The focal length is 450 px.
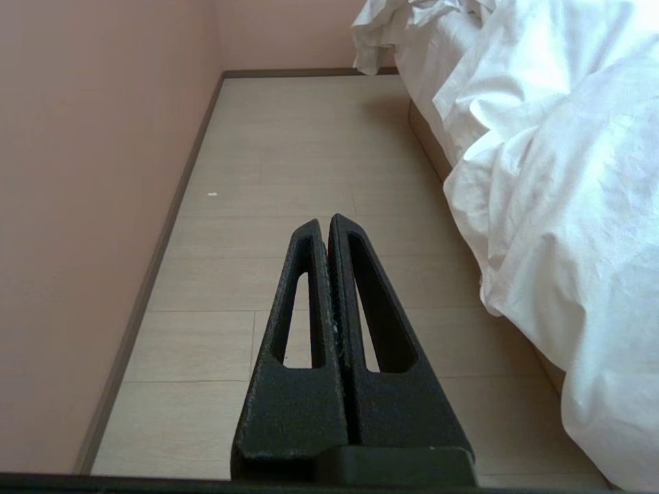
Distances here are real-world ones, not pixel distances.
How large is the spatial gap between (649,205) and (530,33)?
13.53 inches

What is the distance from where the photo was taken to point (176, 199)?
1.280 m

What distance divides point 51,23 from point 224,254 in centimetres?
67.6

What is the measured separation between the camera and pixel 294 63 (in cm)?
216.8

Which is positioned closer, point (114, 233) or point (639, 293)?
point (639, 293)

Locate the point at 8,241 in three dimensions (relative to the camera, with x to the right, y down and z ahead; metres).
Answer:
(-0.394, -0.007, 0.509)

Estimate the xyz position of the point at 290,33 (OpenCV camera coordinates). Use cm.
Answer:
(-18.8, -99.2, 207.3)

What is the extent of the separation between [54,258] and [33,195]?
103 mm

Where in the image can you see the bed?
[425,140]

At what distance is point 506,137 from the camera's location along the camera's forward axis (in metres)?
0.640

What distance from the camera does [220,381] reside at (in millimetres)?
909

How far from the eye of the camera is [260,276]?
1133mm

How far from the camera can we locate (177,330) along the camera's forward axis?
99.9cm

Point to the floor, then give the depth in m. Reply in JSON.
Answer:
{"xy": [271, 171], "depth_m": 1.459}

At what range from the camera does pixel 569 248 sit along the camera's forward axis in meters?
0.485

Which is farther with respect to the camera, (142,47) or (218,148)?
(218,148)

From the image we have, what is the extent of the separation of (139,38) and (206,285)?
0.599 meters

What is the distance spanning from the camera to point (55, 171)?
0.620 metres
